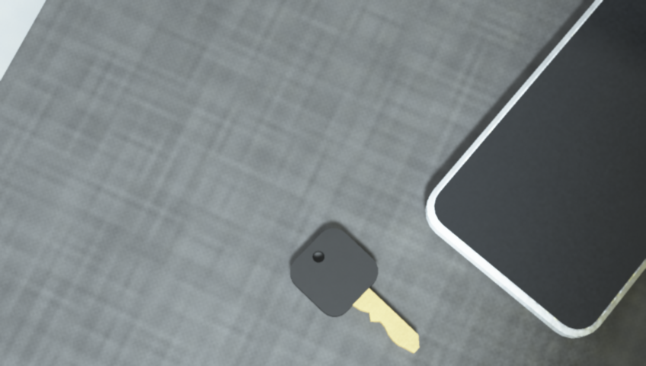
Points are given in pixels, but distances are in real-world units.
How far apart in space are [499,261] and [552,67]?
6.9 centimetres

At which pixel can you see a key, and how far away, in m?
(346, 284), 0.358 m

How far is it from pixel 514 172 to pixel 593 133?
0.099ft

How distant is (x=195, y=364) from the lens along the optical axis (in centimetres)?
35.4

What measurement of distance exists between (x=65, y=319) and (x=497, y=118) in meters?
0.157

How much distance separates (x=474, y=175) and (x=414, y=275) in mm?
38

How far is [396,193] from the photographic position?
369mm

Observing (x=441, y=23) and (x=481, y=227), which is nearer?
(x=481, y=227)

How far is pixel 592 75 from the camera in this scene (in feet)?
1.221

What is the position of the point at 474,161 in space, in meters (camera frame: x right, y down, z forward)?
(0.050, -0.007, 0.364)

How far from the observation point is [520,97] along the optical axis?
1.213 ft

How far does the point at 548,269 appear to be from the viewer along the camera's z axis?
35.6cm

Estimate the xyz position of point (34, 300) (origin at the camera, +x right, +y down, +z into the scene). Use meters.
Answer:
(-0.094, 0.038, 0.358)

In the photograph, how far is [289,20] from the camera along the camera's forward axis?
0.383 metres

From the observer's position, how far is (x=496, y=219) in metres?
0.359

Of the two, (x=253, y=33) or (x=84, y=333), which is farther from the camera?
(x=253, y=33)

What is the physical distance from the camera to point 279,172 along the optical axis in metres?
0.370
